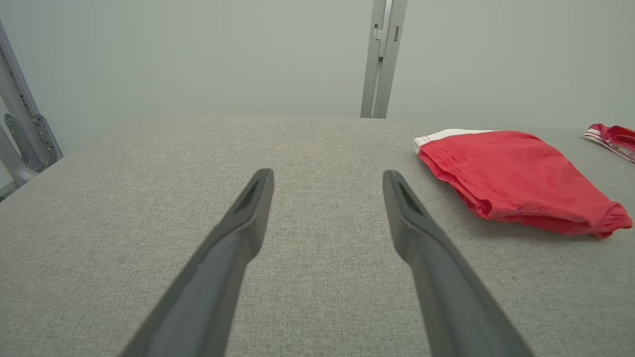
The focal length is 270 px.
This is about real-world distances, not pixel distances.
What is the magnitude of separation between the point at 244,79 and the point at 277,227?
0.62m

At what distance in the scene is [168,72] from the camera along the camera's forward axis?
743 mm

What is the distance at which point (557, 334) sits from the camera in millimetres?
192

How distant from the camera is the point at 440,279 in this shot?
0.07 m

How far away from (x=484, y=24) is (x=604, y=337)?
29.09 inches

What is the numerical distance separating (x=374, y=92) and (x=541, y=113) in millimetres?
533

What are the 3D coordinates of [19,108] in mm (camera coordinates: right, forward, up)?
(-915, 779, 213)

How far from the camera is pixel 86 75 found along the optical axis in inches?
29.26

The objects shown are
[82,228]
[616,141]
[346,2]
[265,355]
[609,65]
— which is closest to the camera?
[265,355]

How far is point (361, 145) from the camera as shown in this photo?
38.9 cm

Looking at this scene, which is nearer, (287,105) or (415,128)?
(415,128)

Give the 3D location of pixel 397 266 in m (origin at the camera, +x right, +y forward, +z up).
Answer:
(0.067, 0.229, -0.073)

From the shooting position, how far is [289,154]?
1.182 ft

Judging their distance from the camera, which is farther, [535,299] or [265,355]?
[535,299]

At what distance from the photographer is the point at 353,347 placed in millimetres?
185

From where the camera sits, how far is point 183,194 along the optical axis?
11.46 inches

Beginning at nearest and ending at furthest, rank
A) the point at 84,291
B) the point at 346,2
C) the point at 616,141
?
the point at 84,291
the point at 616,141
the point at 346,2

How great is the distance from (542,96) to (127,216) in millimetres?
1042

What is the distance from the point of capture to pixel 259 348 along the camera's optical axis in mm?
183

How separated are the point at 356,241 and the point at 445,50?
684 millimetres

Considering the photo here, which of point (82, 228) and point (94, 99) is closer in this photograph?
point (82, 228)

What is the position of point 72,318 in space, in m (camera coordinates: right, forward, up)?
(-0.173, 0.189, -0.099)

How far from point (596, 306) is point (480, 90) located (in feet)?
2.34
